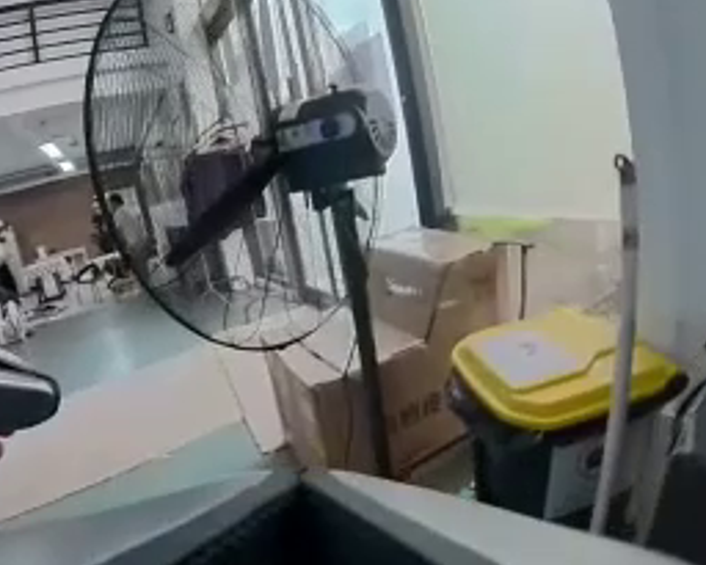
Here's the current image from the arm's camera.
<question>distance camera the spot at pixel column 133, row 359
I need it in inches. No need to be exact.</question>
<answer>Roughly 100 in.</answer>
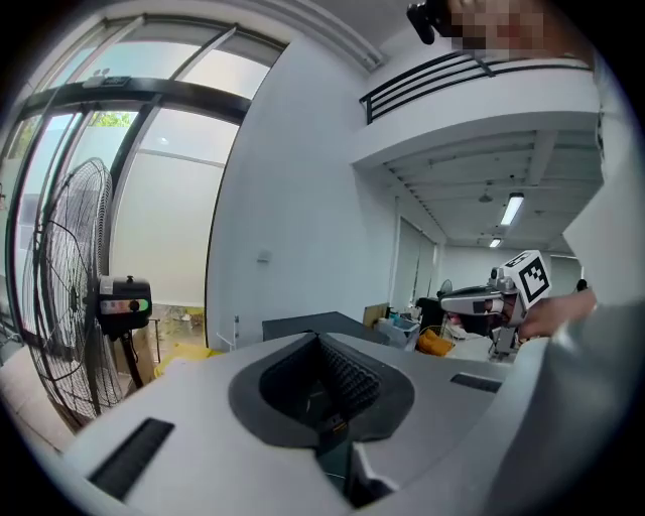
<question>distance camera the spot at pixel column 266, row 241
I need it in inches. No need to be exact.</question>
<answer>Roughly 42 in.</answer>
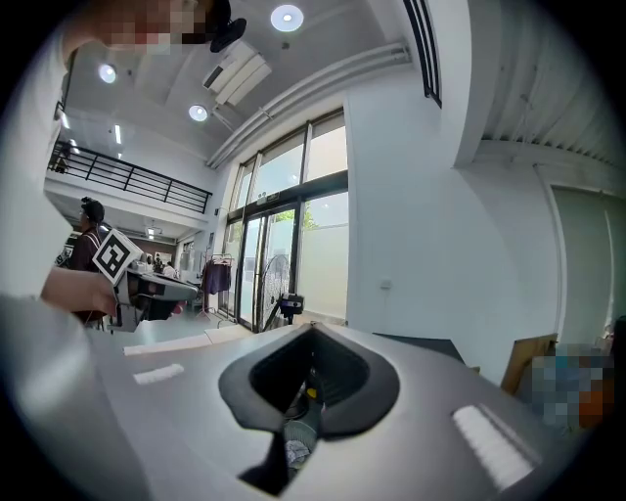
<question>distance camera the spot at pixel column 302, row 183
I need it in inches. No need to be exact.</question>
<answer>Roughly 92 in.</answer>
